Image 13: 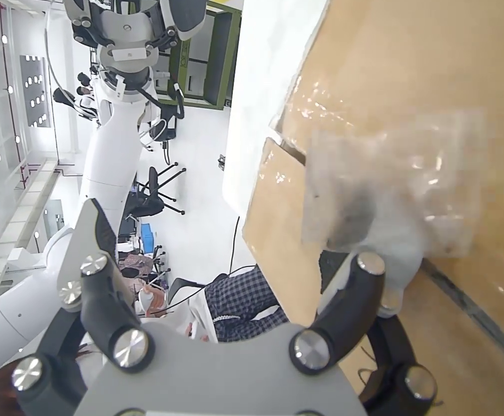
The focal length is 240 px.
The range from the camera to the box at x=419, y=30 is 8.6 centimetres.
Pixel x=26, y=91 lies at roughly 446.2 centimetres from the camera.
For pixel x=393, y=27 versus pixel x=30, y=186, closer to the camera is pixel x=393, y=27.
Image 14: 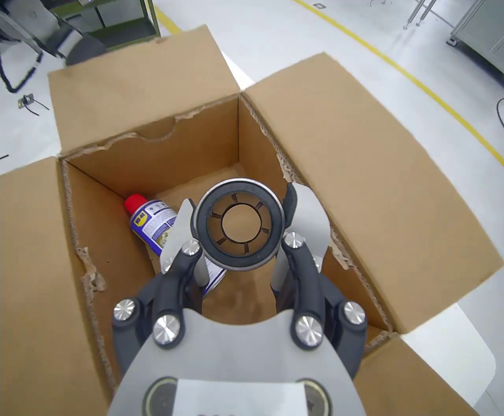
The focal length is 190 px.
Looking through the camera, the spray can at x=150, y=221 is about 27.0 centimetres away.
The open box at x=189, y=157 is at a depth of 30.3 centimetres.
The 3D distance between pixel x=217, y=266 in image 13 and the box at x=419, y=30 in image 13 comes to 240.0 centimetres.
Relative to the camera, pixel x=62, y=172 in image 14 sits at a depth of 20.4 centimetres.
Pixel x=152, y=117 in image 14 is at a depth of 22.4 centimetres.
